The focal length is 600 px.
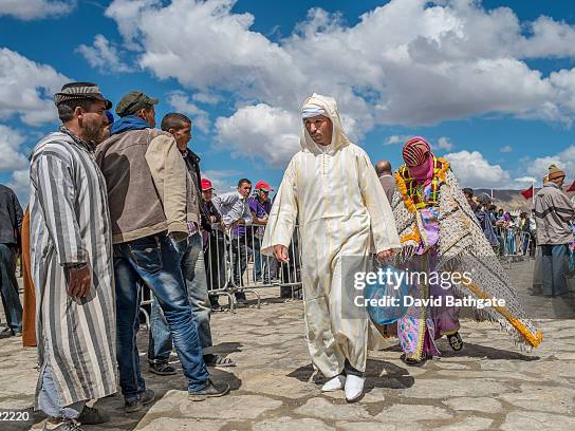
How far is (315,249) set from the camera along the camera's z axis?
405cm

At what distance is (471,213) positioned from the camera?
5034mm

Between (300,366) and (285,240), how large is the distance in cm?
125

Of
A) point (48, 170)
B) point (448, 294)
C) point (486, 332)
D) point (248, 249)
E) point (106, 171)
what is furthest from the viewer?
point (248, 249)

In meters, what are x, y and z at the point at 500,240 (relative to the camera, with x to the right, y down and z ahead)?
(6.77, 0.79, 19.10)

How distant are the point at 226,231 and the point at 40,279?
20.8 ft

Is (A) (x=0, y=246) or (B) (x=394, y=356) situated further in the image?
(A) (x=0, y=246)

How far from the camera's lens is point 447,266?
16.4ft

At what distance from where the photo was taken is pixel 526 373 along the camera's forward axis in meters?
4.45

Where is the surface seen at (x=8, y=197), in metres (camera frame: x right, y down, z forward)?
(-3.51, -0.23, 7.53)

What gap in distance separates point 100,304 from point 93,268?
0.66 ft

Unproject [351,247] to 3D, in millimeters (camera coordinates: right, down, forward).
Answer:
(425, 214, 3986)

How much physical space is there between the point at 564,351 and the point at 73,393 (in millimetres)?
4150

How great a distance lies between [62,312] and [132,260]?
0.59m

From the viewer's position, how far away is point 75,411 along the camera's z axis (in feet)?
10.6

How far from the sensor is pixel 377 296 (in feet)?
16.3

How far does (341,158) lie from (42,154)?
1.94 m

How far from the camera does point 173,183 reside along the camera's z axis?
372cm

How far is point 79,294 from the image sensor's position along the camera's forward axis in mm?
3151

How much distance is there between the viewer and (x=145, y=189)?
368cm

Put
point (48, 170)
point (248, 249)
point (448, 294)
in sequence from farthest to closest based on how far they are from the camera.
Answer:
point (248, 249) → point (448, 294) → point (48, 170)

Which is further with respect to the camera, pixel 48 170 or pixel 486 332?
pixel 486 332

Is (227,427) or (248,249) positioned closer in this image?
(227,427)
